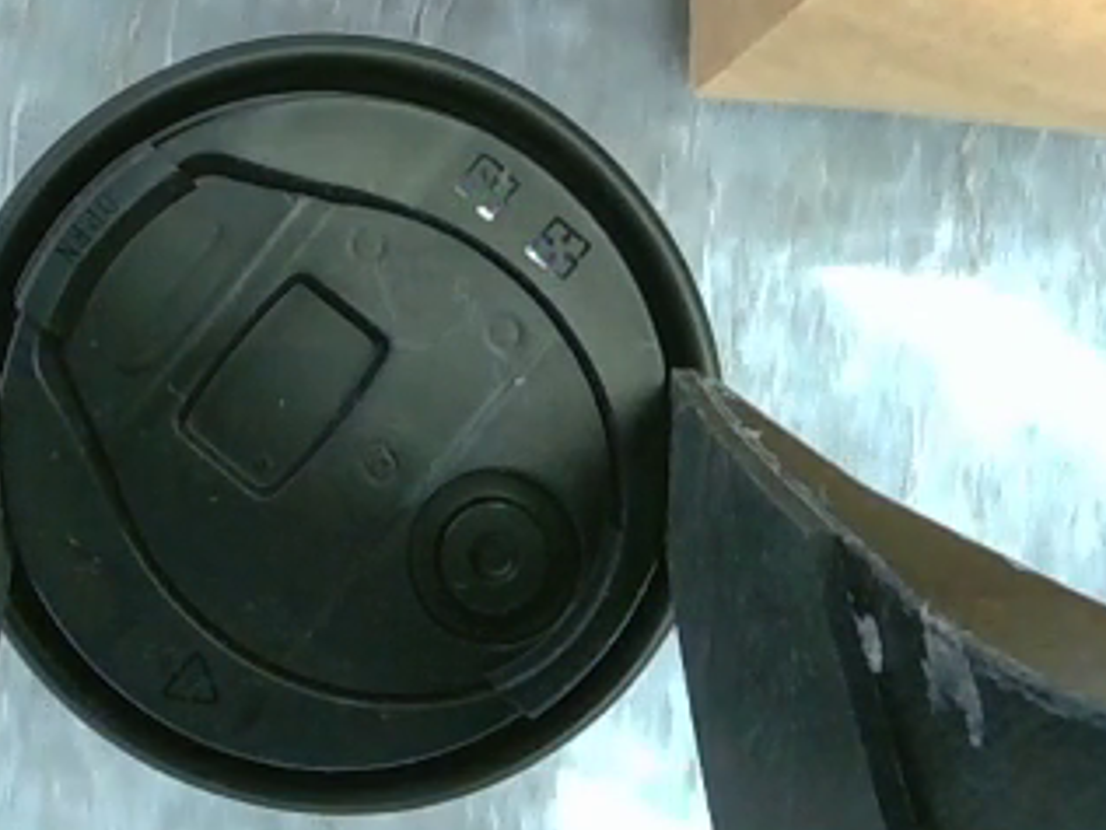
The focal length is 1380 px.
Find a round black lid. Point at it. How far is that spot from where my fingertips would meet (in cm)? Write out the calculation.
Where the fingertips would meet: pixel (344, 415), depth ~ 14.9 cm
Round black lid: pixel (334, 323), depth ~ 14.5 cm
Ahead = object depth - fingertip depth = 14.5 - 14.9 = -0.4 cm
Right of the fingertips ~ -0.1 cm
Down from the fingertips ~ -1.0 cm
Total distance = sqrt(ahead**2 + right**2 + down**2) = sqrt((-0.4)**2 + (-0.1)**2 + (-1.0)**2) = 1.1 cm
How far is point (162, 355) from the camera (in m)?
0.144
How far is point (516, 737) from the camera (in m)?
0.148
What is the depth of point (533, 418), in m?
0.145
